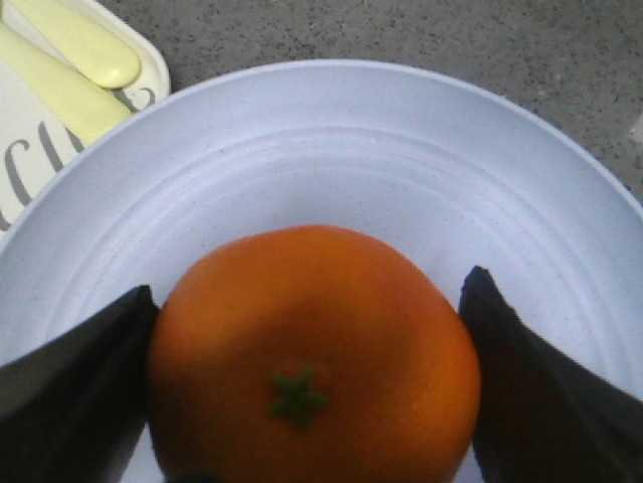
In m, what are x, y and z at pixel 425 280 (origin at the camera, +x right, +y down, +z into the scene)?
(0.022, 0.013, 0.103)

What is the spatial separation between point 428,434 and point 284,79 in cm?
13.3

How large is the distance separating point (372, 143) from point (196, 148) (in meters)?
0.066

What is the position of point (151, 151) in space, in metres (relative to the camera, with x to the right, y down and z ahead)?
(-0.061, -0.024, 0.176)

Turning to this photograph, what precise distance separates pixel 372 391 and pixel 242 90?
0.127m

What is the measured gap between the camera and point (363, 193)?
0.189 metres

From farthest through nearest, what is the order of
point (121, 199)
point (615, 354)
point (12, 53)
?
1. point (12, 53)
2. point (121, 199)
3. point (615, 354)

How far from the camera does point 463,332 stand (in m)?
0.100

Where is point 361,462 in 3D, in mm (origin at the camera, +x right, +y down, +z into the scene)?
(6, 39, 79)

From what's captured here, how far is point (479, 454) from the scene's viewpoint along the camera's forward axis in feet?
0.329

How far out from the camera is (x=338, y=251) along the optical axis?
0.097m

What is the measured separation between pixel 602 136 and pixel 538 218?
0.183 ft

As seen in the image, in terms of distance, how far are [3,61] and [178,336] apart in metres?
0.195

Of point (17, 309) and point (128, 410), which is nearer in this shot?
point (128, 410)

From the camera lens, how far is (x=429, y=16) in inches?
8.85

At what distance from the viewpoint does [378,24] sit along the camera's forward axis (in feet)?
0.736

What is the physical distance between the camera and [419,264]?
0.587 ft

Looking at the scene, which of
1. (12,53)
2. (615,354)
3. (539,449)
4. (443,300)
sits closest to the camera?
(539,449)

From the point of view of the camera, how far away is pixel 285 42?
222 millimetres

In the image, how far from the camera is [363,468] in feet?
0.259

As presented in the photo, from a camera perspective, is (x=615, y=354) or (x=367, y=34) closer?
(x=615, y=354)

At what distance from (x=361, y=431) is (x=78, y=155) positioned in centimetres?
13.3
